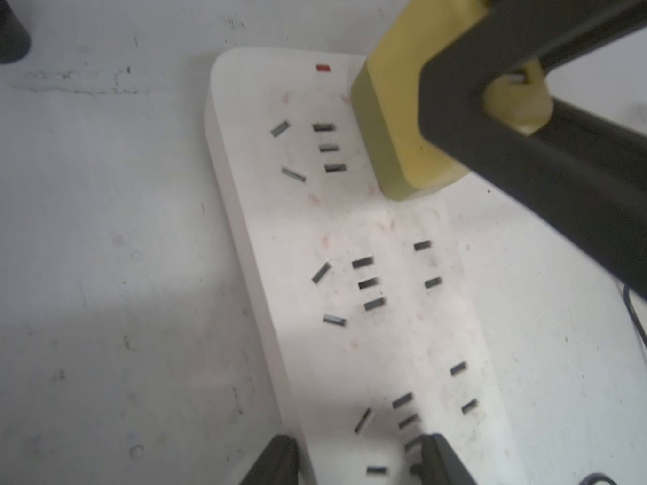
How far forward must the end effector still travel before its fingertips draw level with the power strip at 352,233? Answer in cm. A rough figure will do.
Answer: 3 centimetres forward.
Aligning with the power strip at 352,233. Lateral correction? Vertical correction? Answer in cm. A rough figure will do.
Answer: 1 centimetre right and 5 centimetres up to line up with the power strip at 352,233.
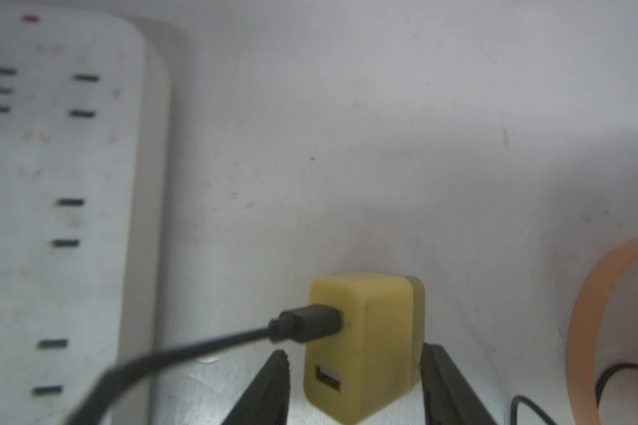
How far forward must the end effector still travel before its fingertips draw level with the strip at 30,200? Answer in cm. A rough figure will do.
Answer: 2 centimetres forward.
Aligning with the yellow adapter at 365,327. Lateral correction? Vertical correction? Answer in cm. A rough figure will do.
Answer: 1 centimetre right and 1 centimetre up to line up with the yellow adapter at 365,327.
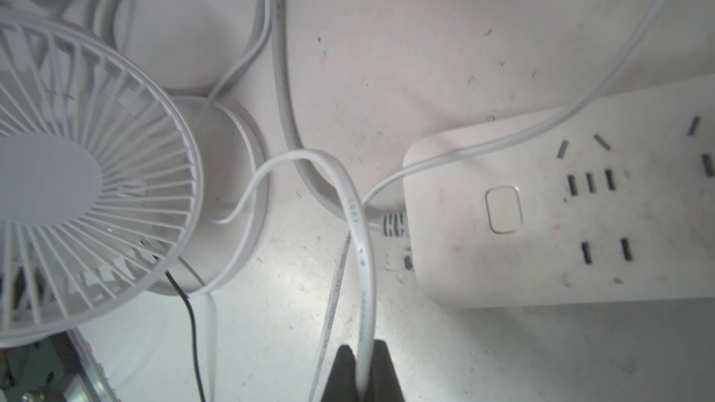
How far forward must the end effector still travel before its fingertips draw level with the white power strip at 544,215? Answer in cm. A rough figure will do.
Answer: 3 centimetres forward.
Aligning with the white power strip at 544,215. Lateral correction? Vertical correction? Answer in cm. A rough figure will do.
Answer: 8 centimetres right and 3 centimetres up to line up with the white power strip at 544,215.
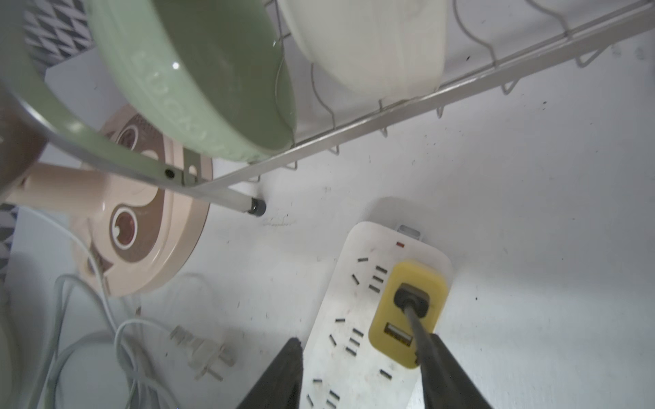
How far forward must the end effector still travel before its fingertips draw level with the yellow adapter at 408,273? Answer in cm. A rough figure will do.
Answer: 3 centimetres forward.
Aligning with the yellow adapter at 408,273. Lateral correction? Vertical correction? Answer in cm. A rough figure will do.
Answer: 3 centimetres right and 0 centimetres up to line up with the yellow adapter at 408,273.
